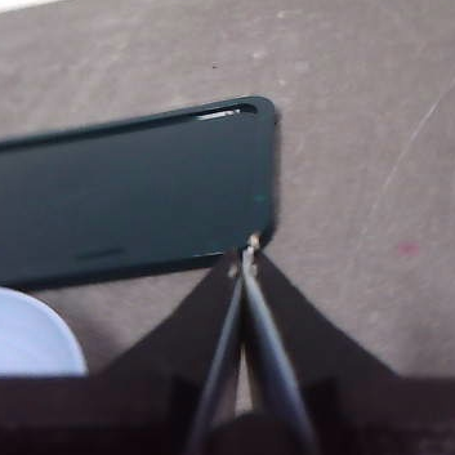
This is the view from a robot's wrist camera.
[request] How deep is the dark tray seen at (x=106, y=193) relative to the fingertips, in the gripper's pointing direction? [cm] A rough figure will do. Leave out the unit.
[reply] 23
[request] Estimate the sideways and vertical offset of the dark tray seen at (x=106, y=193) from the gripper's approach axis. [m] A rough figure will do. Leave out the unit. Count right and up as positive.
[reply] [-0.09, -0.09]
